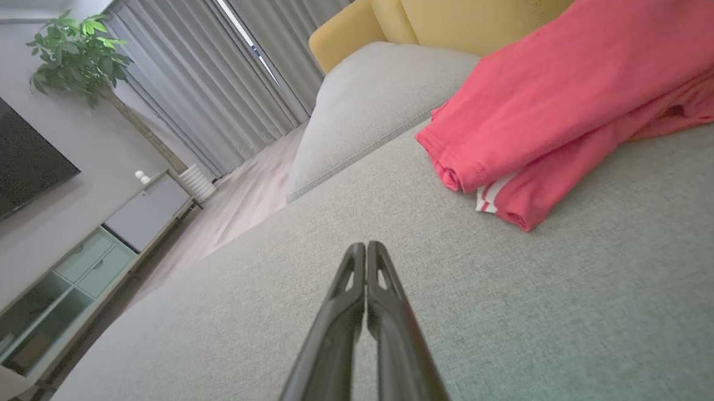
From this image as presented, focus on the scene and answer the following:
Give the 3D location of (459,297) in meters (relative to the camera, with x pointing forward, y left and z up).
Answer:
(0.174, -0.061, -0.058)

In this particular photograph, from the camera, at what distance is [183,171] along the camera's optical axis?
10.583 ft

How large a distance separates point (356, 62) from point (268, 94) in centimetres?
208.0

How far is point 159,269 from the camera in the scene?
2.157m

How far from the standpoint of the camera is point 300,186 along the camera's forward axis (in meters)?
0.666

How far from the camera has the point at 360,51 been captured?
7.464 ft

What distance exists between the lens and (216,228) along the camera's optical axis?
2164mm

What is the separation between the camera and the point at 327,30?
2.518m

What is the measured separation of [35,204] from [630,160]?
2.955 m

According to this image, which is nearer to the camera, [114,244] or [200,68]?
[114,244]

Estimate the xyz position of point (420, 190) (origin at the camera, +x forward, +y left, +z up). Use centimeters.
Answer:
(27.7, -5.8, 0.9)

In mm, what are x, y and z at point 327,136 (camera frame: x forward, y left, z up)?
(750, 71, 155)

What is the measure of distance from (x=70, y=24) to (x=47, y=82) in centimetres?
53.0

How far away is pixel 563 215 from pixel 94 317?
2412 millimetres

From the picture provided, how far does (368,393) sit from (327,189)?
0.954 ft

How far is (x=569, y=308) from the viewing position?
0.460ft

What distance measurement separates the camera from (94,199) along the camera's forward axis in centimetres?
238.9

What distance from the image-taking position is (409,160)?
341 millimetres

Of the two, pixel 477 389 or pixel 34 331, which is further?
pixel 34 331

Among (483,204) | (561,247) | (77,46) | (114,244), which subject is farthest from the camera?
(77,46)

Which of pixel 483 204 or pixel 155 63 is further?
pixel 155 63

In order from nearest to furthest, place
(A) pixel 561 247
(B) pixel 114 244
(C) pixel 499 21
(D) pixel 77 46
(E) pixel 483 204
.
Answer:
(A) pixel 561 247, (E) pixel 483 204, (C) pixel 499 21, (B) pixel 114 244, (D) pixel 77 46

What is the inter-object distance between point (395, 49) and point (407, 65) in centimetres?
50.1
